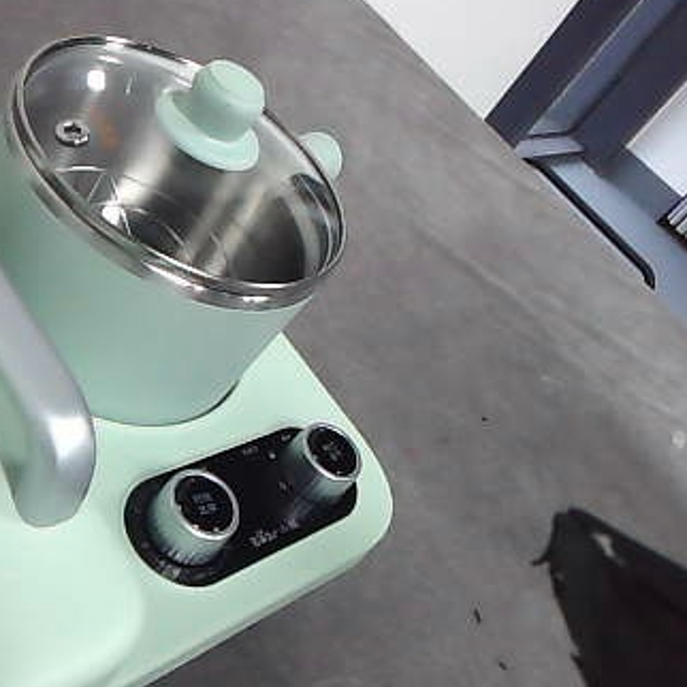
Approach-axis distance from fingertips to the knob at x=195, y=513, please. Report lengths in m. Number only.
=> 0.233
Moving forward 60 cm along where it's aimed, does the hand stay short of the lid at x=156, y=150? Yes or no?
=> No
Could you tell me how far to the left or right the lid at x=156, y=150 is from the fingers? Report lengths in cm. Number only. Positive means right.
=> -2.3
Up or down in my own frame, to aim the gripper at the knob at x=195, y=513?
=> down
